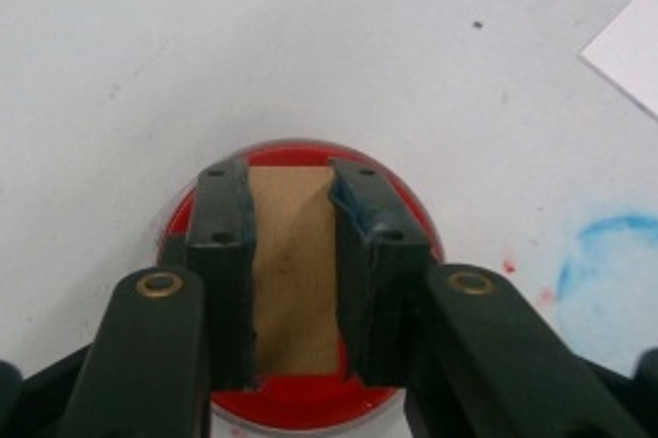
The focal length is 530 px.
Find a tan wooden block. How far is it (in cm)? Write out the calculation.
Pixel: (294, 267)
Edges: (291, 168), (299, 376)
Size in the image = √((299 - 291)² + (376 - 168)²) = 208 px
Physical size ≈ 4.0 cm
Distance = focal length × physical size / size in the image = 530 × 4.0 / 208 = 10.2 cm
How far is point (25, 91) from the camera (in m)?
0.17
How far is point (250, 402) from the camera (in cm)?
13.7
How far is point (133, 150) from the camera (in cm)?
16.5
